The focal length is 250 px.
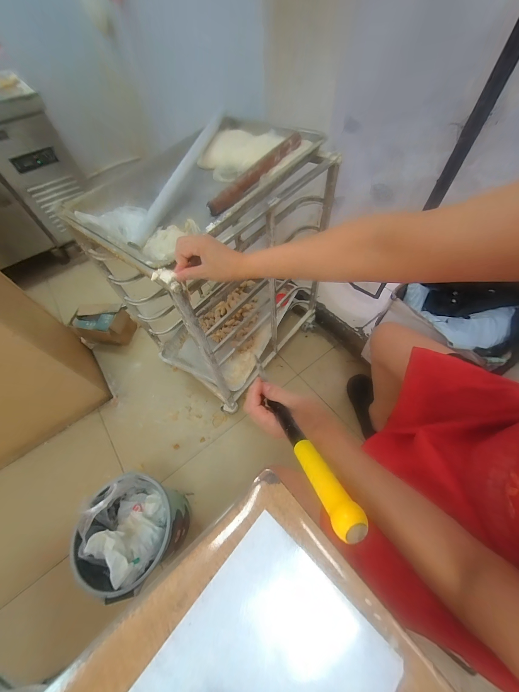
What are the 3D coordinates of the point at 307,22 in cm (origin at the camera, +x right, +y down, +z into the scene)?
(15.5, -104.9, 79.1)

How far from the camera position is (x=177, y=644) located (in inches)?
8.21

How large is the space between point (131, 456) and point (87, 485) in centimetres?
17.6

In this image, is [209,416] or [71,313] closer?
[209,416]

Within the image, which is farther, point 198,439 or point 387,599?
point 198,439

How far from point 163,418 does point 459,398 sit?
1037 mm

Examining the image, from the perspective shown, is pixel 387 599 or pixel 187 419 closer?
pixel 387 599

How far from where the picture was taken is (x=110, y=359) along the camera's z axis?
1.265 metres

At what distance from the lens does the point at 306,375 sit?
1.129 m

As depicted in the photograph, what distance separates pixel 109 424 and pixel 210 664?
3.667 ft

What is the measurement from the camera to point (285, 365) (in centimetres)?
117.2

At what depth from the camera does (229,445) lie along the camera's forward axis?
1.009 metres

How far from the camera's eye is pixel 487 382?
0.468m

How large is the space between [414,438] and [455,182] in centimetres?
68.3

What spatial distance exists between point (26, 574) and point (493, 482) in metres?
1.290

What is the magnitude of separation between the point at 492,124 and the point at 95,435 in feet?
5.297

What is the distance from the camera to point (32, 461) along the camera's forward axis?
1.001 meters

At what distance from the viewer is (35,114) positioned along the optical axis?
3.574 ft

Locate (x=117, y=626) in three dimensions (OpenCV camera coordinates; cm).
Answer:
(-11.9, 23.5, 21.3)

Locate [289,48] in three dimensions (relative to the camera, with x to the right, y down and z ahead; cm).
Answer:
(11.1, -108.1, 88.8)

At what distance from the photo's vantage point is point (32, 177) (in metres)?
1.223

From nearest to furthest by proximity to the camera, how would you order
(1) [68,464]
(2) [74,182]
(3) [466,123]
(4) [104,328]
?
(3) [466,123] < (1) [68,464] < (4) [104,328] < (2) [74,182]

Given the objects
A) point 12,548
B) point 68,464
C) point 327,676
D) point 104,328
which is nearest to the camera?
point 327,676
